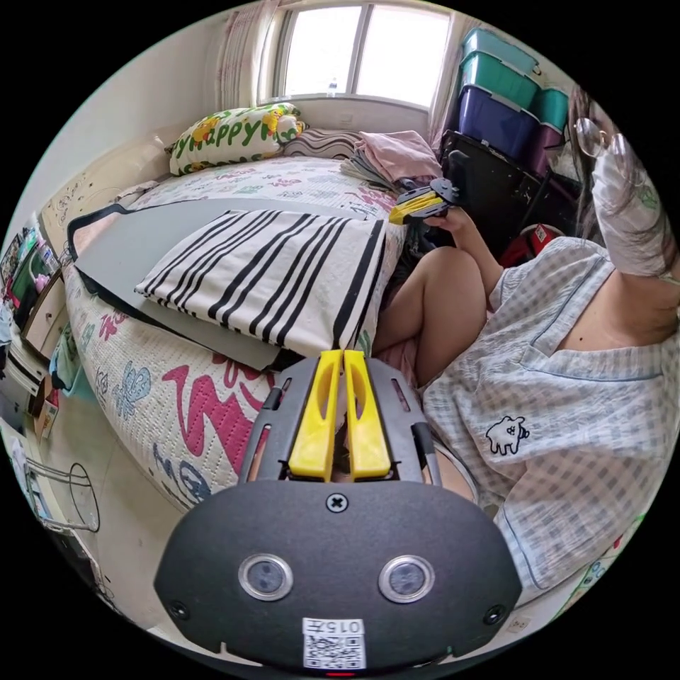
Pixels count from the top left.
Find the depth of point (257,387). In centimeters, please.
Its depth is about 19.1 cm.
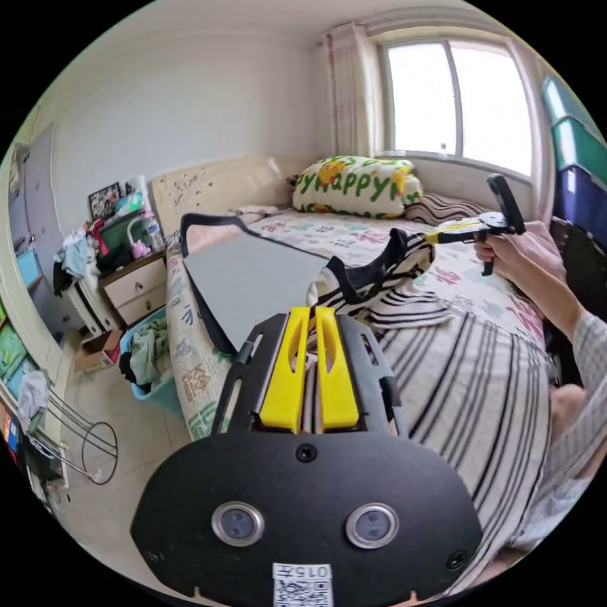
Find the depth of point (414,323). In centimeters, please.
Its depth is about 39.6 cm.
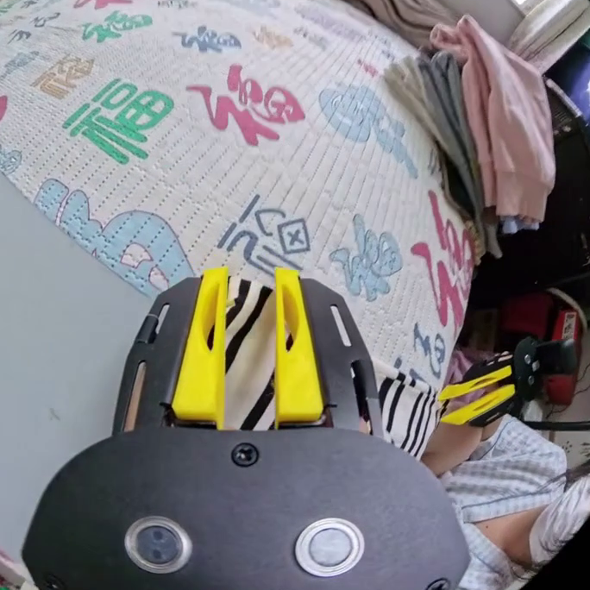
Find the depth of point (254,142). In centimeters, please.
Its depth is about 20.0 cm.
